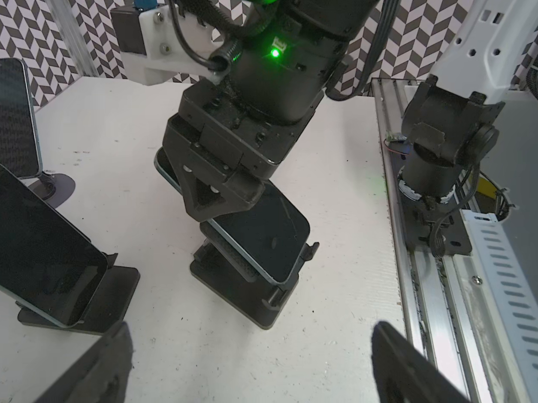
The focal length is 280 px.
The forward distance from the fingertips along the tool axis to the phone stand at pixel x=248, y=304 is 15.2 cm.
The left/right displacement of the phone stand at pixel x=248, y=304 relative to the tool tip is 0.7 cm right.
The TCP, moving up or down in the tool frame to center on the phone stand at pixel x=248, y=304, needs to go 16.8 cm down.
